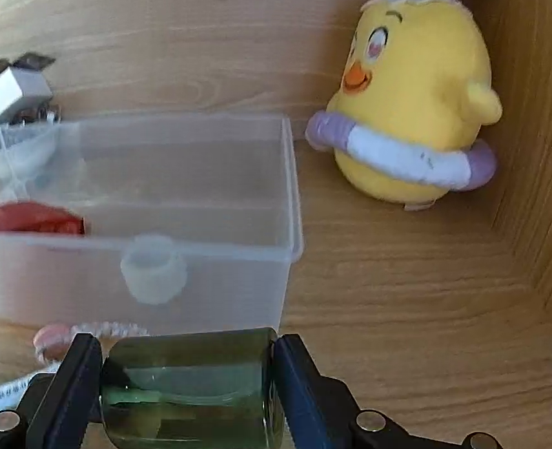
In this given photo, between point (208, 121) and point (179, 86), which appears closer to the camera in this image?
point (208, 121)

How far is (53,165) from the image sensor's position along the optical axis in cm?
30.7

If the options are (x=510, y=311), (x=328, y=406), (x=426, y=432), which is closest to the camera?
(x=328, y=406)

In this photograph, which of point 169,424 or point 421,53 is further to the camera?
point 421,53

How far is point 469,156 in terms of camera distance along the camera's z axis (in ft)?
0.84

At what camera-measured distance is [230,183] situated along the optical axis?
1.060 feet

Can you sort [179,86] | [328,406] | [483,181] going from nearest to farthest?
[328,406], [483,181], [179,86]

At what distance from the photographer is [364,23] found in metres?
0.29

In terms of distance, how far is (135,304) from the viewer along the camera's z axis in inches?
7.43

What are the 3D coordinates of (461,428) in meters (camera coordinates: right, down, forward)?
(0.104, 0.102, 0.174)

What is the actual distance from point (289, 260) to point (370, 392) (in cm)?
8.9

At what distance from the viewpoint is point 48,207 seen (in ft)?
0.83

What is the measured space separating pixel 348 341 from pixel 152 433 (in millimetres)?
148

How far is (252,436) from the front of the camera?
0.308 feet

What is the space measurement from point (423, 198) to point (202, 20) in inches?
10.38

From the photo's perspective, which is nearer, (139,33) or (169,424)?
(169,424)

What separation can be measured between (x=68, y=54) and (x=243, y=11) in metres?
0.19

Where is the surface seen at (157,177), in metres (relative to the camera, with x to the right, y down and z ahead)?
(-0.097, -0.040, 0.319)

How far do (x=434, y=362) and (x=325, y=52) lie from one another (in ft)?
1.01

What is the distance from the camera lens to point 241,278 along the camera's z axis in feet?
0.57

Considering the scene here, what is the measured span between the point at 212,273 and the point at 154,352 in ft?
0.24

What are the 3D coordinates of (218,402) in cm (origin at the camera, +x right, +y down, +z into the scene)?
(-1.3, 4.5, 9.3)

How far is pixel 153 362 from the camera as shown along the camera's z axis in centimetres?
9.9
